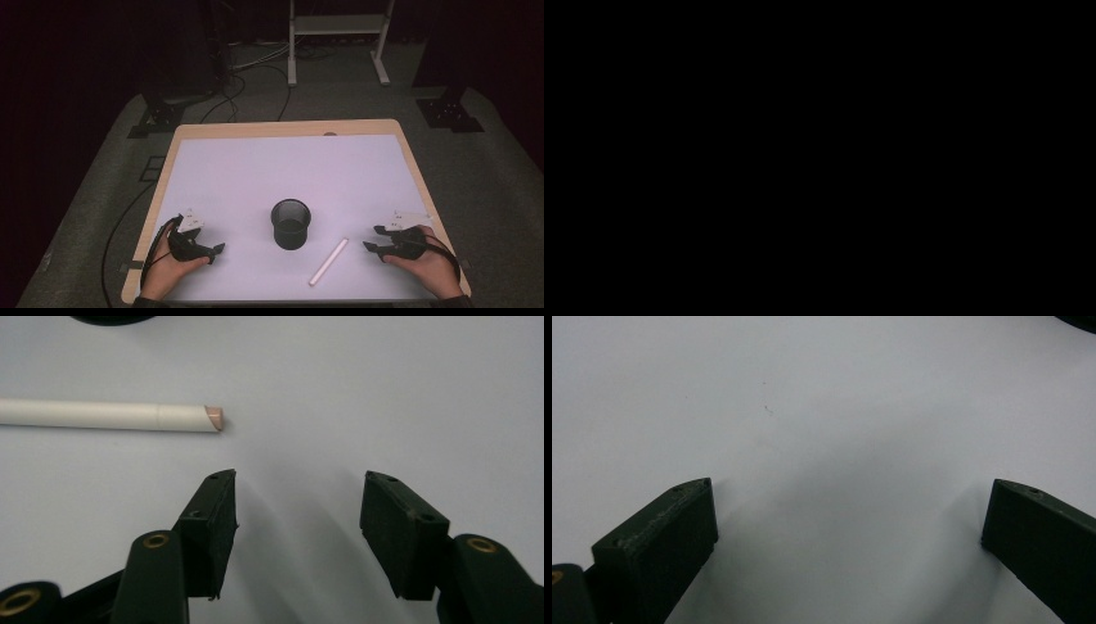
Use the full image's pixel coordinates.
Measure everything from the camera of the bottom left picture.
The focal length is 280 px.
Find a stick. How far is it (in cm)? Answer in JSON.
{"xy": [109, 415], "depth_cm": 12.9}
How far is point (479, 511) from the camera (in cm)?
12.4
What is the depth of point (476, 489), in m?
0.128
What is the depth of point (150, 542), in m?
0.063
